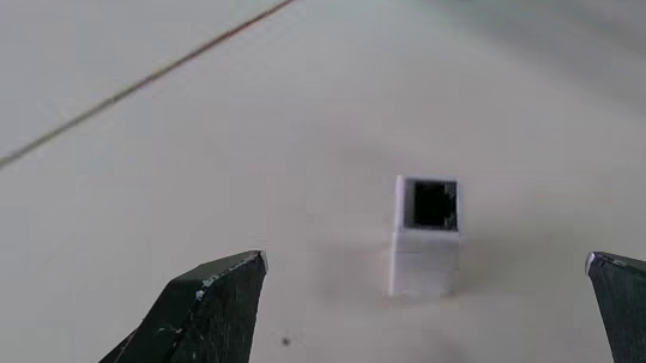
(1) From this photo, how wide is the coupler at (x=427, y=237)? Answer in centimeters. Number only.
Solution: 1.6
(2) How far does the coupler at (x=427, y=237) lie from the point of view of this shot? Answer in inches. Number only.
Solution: 4.7
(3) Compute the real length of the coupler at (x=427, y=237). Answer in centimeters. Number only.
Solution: 3.4
